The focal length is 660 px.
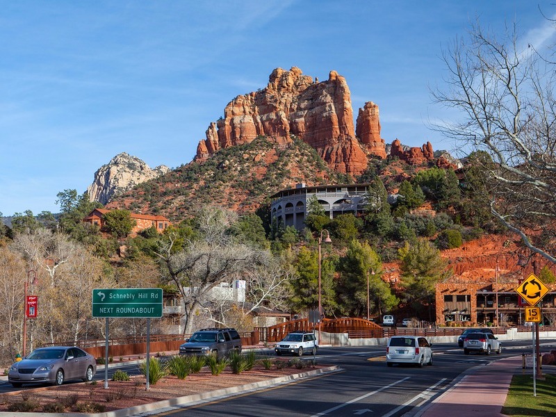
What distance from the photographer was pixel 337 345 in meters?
53.7

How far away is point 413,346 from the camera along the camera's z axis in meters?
30.6

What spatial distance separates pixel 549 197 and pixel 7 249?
4948 cm

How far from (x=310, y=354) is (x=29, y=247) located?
30.8 m

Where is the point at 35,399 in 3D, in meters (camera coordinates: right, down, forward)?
(-5.50, 4.35, 15.05)

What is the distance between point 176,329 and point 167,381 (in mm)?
37659

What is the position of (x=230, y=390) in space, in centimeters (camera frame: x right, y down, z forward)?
(-141, 540, 1967)

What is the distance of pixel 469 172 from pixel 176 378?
12.5 meters

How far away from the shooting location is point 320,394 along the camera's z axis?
19.6 meters

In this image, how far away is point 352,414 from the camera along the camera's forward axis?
15.3m

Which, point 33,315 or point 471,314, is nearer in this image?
point 33,315

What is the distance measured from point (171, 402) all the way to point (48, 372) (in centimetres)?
707

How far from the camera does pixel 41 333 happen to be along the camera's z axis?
158 ft

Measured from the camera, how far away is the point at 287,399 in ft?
59.4

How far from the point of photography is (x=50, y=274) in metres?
52.2

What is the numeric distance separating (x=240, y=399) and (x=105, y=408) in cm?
441

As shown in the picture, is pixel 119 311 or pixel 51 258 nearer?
pixel 119 311

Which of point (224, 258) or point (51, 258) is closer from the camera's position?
point (224, 258)

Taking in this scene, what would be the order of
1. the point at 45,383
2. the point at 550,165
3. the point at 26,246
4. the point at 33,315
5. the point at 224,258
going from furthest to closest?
the point at 26,246 → the point at 224,258 → the point at 33,315 → the point at 45,383 → the point at 550,165

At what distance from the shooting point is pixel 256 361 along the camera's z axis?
1105 inches

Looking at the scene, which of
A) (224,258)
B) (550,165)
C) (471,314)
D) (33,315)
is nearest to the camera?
(550,165)

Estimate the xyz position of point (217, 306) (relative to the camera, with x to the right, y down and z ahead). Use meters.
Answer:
(-4.65, 7.56, 51.28)

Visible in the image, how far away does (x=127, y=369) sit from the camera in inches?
1174
